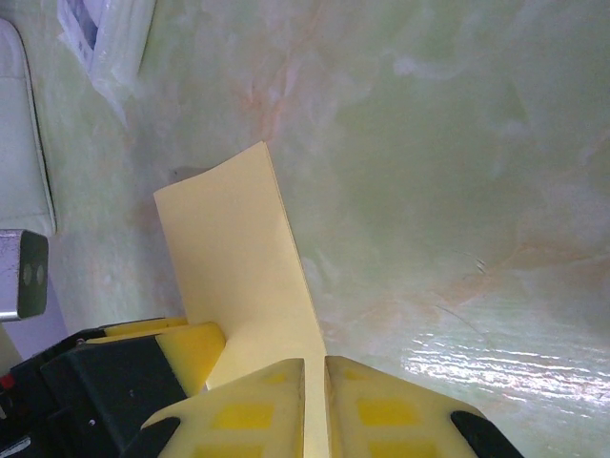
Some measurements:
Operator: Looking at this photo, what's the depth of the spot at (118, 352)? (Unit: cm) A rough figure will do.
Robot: 16
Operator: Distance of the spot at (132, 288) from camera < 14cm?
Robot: No.
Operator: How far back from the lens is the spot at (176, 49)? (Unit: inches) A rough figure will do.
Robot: 7
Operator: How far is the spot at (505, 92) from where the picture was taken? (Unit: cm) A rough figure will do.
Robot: 9
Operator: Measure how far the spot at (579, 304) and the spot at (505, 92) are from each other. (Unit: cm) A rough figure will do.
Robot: 6
